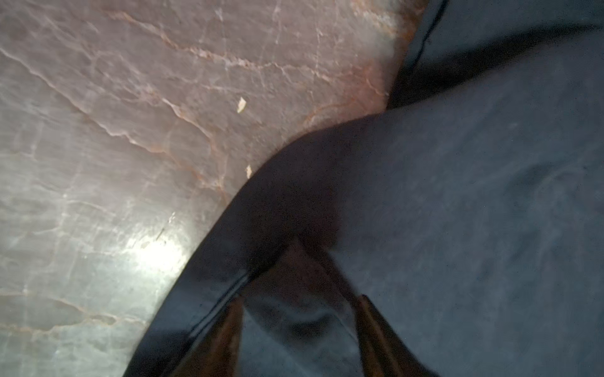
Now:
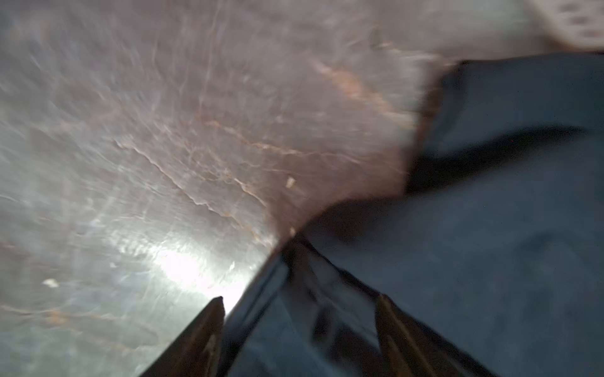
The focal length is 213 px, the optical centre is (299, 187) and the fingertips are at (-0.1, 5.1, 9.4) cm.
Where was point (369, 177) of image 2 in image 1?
[343, 100]
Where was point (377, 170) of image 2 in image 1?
[353, 90]
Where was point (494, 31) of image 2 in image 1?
out of view
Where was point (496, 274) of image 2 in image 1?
[485, 215]
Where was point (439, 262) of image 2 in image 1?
[425, 202]
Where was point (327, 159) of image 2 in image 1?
[288, 74]
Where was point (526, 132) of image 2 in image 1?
[528, 28]
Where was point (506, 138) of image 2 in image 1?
[504, 39]
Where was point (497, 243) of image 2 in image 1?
[488, 176]
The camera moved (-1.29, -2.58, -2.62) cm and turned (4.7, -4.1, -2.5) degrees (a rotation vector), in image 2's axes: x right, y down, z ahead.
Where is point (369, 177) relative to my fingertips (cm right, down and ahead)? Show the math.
Same point in image 1: (343, 100)
Lens distortion: small
Without the rotation = (343, 100) rotated by (-4.7, 4.1, 2.5) degrees = (361, 121)
Disparity in y = 121 - 177 = -56 px
Pixels from centre = 121 - 187 = -66 px
Depth = (focal length × move down - pixels from centre × move ahead) / disparity = (213 × (-2.58) - (-66) × (-2.62)) / (-56) = (-549.54 - 172.92) / (-56) = -722.46 / (-56) = 12.9 cm
Right of the camera = (x - centre x) × depth / focal length = (369 - 299) × 12.9 / 213 = 4.2 cm
Down from the camera = (y - centre y) × depth / focal length = (177 - 187) × 12.9 / 213 = -0.6 cm
From the fingertips = (right, down, depth) - fingertips = (4.2, -0.6, 12.9) - (-0.1, 5.1, 9.4) = (4.3, -5.7, 3.5) cm
Would the fingertips close on that exact spot? no
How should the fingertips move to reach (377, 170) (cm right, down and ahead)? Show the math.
Same point in image 1: (353, 90)
Lens distortion: small
Without the rotation = (353, 90) rotated by (-4.7, 4.1, 2.5) degrees = (371, 111)
Disparity in y = 111 - 170 = -59 px
Pixels from centre = 111 - 187 = -76 px
Depth = (focal length × move down - pixels from centre × move ahead) / disparity = (213 × (-2.58) - (-76) × (-2.62)) / (-59) = (-549.54 - 199.12) / (-59) = -748.66 / (-59) = 12.7 cm
Right of the camera = (x - centre x) × depth / focal length = (377 - 299) × 12.7 / 213 = 4.7 cm
Down from the camera = (y - centre y) × depth / focal length = (170 - 187) × 12.7 / 213 = -1.0 cm
From the fingertips = (right, down, depth) - fingertips = (4.7, -1.0, 12.7) - (-0.1, 5.1, 9.4) = (4.8, -6.1, 3.3) cm
Would the fingertips close on that exact spot? no
